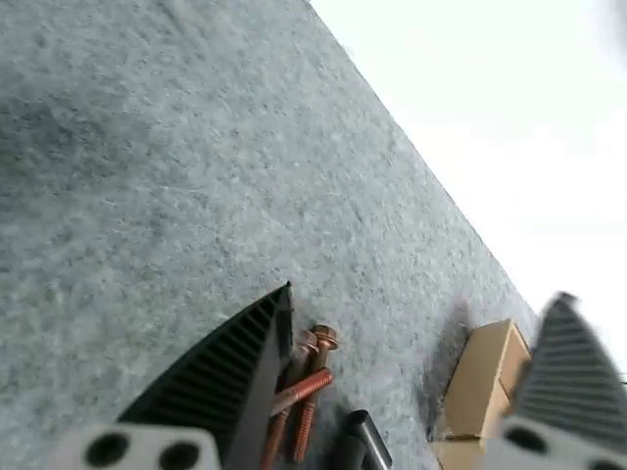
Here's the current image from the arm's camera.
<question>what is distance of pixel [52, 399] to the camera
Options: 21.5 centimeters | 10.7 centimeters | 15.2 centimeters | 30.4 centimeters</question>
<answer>15.2 centimeters</answer>
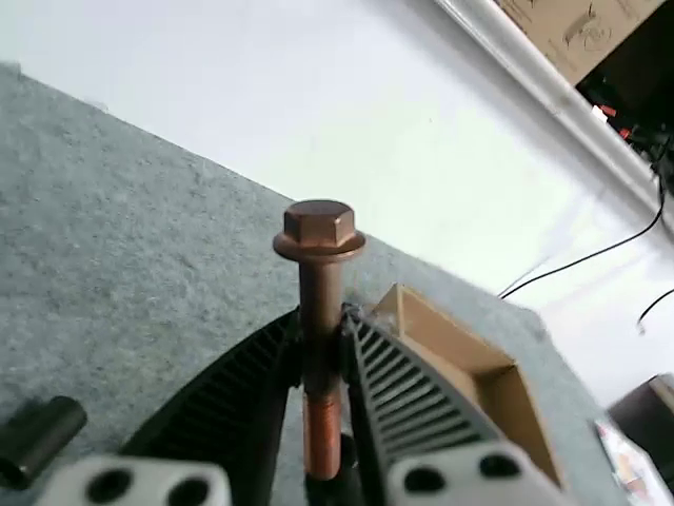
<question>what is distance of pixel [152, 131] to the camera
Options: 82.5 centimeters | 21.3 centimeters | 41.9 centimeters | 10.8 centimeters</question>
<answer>41.9 centimeters</answer>
